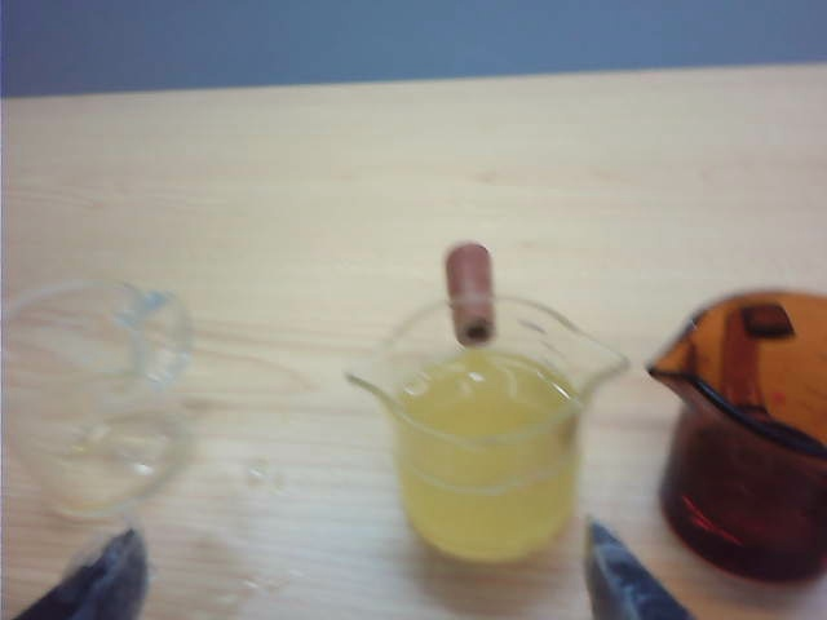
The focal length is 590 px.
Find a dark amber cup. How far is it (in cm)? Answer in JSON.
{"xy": [748, 438], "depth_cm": 13.0}
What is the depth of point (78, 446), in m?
0.22
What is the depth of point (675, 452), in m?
0.17
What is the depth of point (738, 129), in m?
0.39
